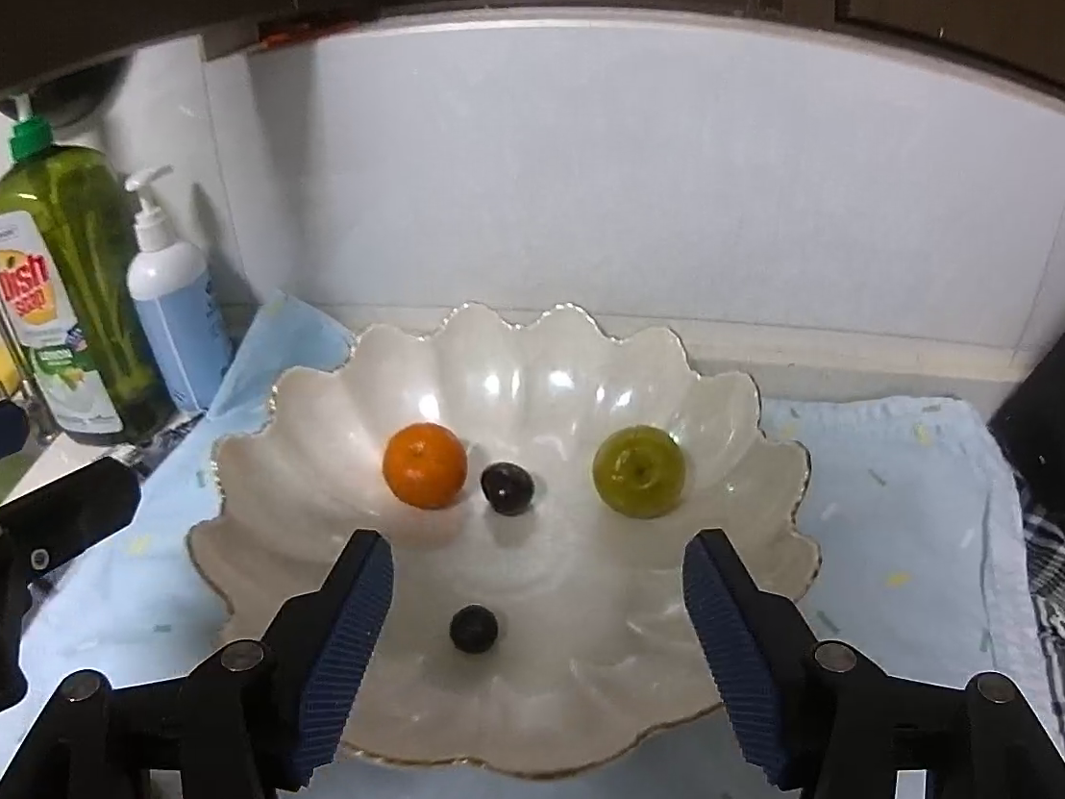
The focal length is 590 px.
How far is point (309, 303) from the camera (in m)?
0.41
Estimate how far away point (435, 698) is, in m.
0.22
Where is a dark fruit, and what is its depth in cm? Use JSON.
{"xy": [506, 483], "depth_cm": 30.4}
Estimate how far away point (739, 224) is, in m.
0.34
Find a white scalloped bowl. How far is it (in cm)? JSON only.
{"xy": [596, 661], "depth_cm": 23.8}
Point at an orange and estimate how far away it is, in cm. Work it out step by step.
Location: (425, 457)
Endpoints: (424, 422), (424, 508)
Apparent size = 508 - 422 = 86 px
Physical size ≈ 4.6 cm
Distance = focal length * physical size / apparent size = 590 * 4.6 / 86 = 31.6 cm
